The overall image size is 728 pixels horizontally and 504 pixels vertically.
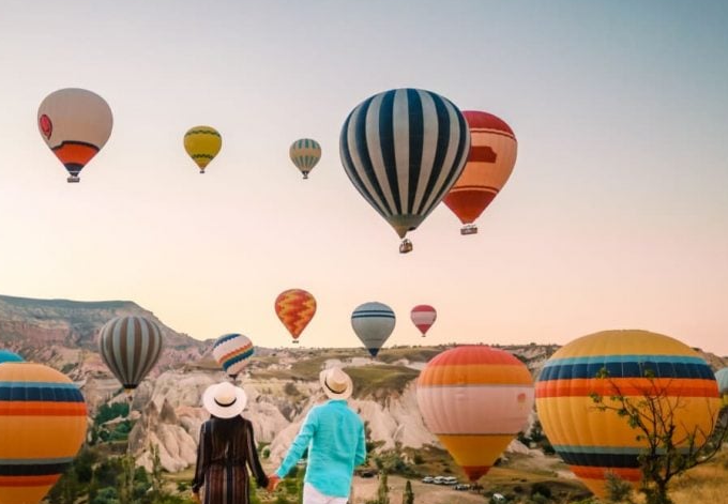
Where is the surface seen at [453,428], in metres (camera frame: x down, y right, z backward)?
(5.33, 2.68, -23.94)

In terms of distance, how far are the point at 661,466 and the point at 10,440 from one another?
15.0 meters

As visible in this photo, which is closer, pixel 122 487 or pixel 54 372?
pixel 54 372

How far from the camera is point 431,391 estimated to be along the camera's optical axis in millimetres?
24278

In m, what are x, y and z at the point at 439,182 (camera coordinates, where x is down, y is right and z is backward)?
(-2.09, 2.25, -24.41)

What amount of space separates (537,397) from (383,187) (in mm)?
8449

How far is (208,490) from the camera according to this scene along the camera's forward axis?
8746mm

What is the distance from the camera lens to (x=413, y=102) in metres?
24.0

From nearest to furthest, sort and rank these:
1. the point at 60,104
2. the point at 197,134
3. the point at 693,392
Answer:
the point at 693,392
the point at 60,104
the point at 197,134

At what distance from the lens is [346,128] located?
82.6 feet

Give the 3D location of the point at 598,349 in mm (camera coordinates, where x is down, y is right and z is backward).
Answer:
(2176, 5186, -17971)

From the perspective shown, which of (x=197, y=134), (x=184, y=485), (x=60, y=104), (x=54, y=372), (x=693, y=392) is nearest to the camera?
(x=693, y=392)

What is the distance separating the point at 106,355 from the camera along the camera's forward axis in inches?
2079

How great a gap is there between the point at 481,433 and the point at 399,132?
9.28 m

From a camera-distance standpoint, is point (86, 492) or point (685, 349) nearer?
point (685, 349)

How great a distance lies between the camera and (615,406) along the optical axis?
16842mm

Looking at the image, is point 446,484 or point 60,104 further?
point 446,484

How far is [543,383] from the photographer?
62.1ft

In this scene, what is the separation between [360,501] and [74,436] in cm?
3051

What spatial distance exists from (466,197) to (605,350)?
1146cm

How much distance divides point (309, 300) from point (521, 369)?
35735 mm

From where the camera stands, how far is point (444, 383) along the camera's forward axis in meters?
24.0

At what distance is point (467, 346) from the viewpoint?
24.9m
